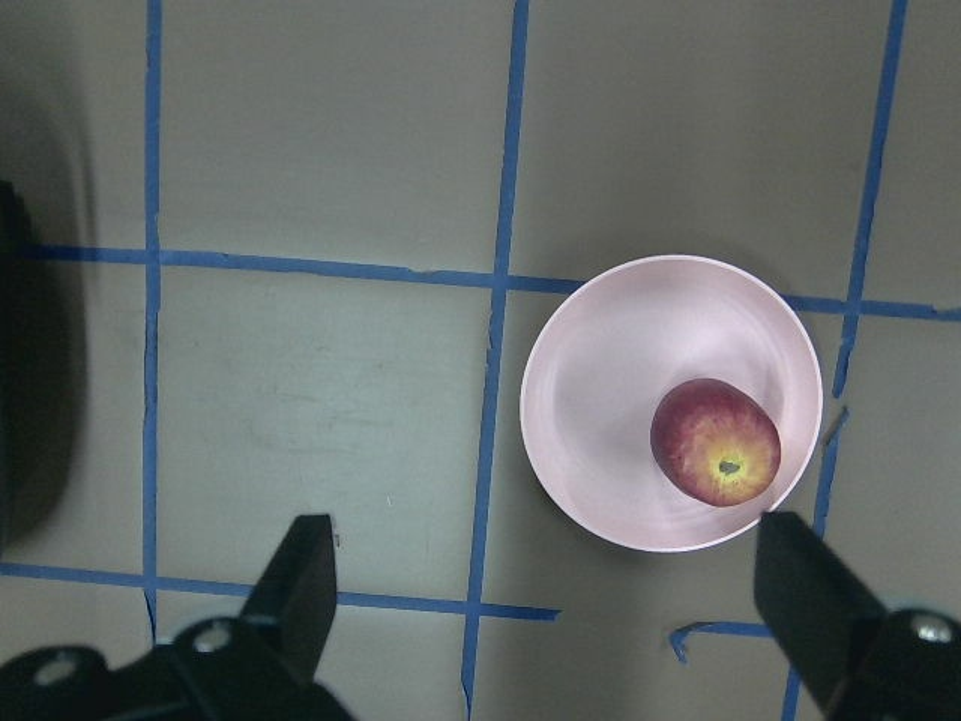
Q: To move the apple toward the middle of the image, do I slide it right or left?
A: left
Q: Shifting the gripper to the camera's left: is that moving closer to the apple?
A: no
